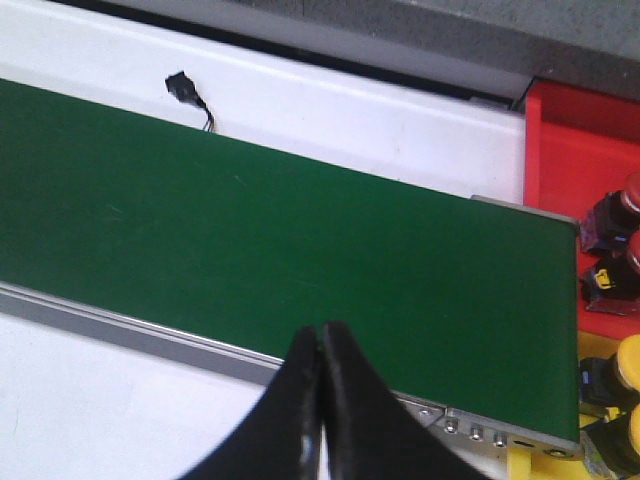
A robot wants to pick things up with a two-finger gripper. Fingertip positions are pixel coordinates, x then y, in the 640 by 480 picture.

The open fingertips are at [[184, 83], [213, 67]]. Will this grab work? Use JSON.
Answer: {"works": false, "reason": "finger_hits_object"}

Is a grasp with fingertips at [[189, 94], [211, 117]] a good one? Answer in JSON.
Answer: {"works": false, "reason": "finger_hits_object"}

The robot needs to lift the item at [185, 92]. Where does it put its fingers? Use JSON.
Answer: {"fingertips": [[170, 104], [203, 84]]}

